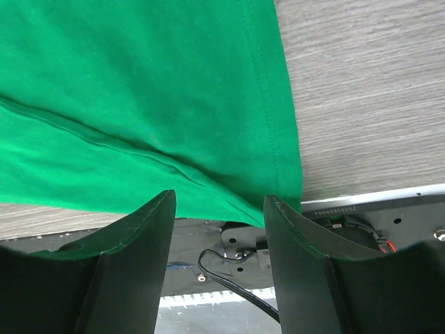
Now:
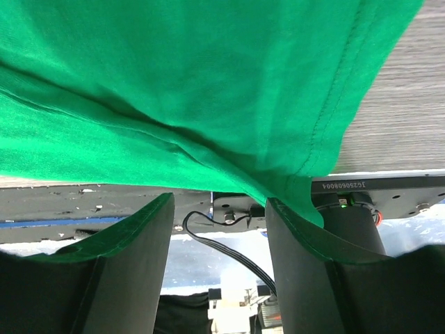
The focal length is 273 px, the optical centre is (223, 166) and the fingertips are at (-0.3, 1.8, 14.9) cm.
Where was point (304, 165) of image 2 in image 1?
[278, 182]
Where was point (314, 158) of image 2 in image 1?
[282, 173]
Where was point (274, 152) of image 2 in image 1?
[249, 172]
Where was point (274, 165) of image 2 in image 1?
[255, 185]
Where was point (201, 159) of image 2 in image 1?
[194, 178]
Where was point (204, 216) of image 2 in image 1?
[215, 253]
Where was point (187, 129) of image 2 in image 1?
[179, 155]
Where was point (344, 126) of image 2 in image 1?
[294, 142]
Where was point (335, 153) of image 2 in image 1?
[298, 167]
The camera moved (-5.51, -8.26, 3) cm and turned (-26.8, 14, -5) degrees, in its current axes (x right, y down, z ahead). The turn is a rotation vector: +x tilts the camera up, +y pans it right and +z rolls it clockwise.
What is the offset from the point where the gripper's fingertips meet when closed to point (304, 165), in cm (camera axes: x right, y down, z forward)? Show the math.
Same point in image 1: (278, 182)
Lens distortion: small
Without the rotation = (278, 182) rotated by (26.8, -14, 5) degrees = (215, 50)
Shift in y = 50 - 165 = -115 px
Pixels from centre = 50 - 166 = -116 px
Depth = (focal length * move down - pixels from centre * move ahead) / shift = (273 * (-8.26) - (-116) * 3) / (-115) = (-2254.98 - (-348)) / (-115) = -1906.98 / (-115) = 16.6 cm
Right of the camera = (x - centre x) * depth / focal length = (304 - 223) * 16.6 / 273 = 4.9 cm
Down from the camera = (y - centre y) * depth / focal length = (165 - 166) * 16.6 / 273 = -0.1 cm
Offset = (right, down, depth) - fingertips = (4.9, -0.1, 16.6) - (-0.3, 1.8, 14.9) = (5.2, -1.9, 1.7) cm
Would the fingertips close on that exact spot? no
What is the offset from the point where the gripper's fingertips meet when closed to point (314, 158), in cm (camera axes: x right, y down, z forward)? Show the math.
Same point in image 1: (282, 173)
Lens distortion: small
Without the rotation = (282, 173) rotated by (26.8, -14, 5) degrees = (221, 41)
Shift in y = 41 - 158 = -117 px
Pixels from centre = 41 - 166 = -125 px
Depth = (focal length * move down - pixels from centre * move ahead) / shift = (273 * (-8.26) - (-125) * 3) / (-117) = (-2254.98 - (-375)) / (-117) = -1879.98 / (-117) = 16.1 cm
Right of the camera = (x - centre x) * depth / focal length = (314 - 223) * 16.1 / 273 = 5.4 cm
Down from the camera = (y - centre y) * depth / focal length = (158 - 166) * 16.1 / 273 = -0.5 cm
Offset = (right, down, depth) - fingertips = (5.4, -0.5, 16.1) - (-0.3, 1.8, 14.9) = (5.7, -2.3, 1.2) cm
Would the fingertips close on that exact spot? no
